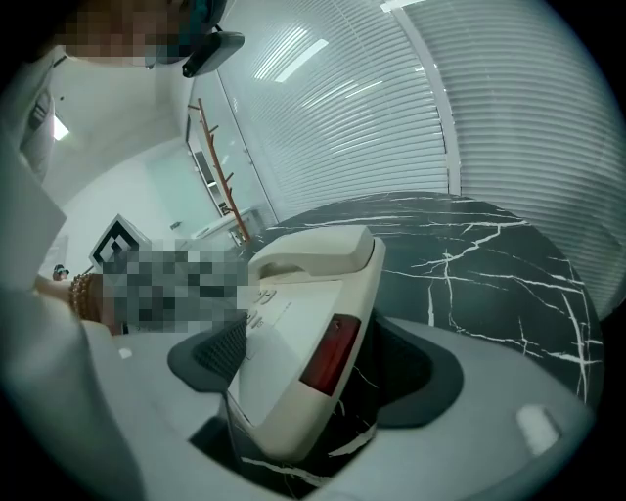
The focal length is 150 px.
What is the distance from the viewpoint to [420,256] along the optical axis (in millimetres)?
175

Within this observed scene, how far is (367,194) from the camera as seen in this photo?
1.899ft

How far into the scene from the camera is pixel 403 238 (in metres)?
0.225

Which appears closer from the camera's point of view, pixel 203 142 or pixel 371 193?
pixel 371 193

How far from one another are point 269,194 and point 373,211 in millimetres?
854

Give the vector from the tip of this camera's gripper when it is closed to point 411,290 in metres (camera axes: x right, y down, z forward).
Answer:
(0.115, -0.006, 0.033)

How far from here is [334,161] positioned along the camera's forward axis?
59.9 centimetres

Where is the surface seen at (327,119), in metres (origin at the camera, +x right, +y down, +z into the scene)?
(0.063, -0.527, 0.500)

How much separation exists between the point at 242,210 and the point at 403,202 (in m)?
1.386

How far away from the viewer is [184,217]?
6.759ft

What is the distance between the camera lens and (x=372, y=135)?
1.441 ft

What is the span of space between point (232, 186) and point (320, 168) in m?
1.117

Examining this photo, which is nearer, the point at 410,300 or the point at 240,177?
the point at 410,300

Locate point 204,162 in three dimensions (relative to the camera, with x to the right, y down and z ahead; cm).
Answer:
(-195.4, -152.8, 212.5)

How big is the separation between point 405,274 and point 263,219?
128.0 cm

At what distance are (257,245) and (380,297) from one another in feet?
1.304

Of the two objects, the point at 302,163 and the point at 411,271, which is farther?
the point at 302,163

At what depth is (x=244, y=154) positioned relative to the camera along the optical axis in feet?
3.081

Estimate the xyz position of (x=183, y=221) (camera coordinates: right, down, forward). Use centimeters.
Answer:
(-222.7, -43.3, 205.8)

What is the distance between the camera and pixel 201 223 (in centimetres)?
227.0

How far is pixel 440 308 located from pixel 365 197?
0.481 metres

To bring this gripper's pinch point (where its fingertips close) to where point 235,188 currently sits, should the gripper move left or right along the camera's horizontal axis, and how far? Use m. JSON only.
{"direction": "left", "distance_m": 0.762}

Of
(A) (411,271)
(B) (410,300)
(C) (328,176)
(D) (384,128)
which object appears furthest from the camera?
(C) (328,176)

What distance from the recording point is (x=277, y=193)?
964 millimetres

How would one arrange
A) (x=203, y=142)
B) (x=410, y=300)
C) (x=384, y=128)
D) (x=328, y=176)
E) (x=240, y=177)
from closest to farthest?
(x=410, y=300) < (x=384, y=128) < (x=328, y=176) < (x=240, y=177) < (x=203, y=142)

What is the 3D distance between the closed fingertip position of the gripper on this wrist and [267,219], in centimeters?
122.1
